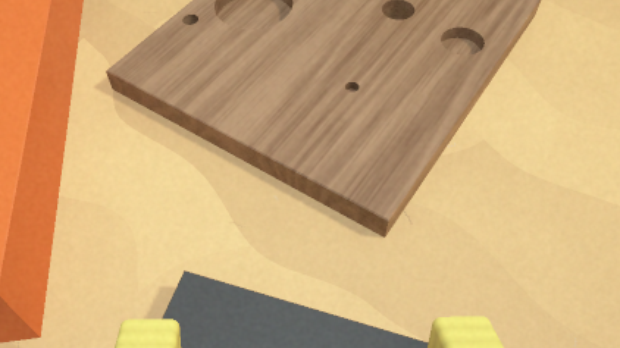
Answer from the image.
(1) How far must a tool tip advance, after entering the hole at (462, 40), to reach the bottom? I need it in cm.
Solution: 0.6
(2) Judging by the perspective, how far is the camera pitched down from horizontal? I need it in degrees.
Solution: 53
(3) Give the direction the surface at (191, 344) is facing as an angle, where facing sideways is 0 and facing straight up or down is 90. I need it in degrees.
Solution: 90
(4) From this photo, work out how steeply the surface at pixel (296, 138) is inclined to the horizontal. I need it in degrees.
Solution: 0
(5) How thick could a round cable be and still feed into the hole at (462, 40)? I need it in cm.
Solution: 1.8
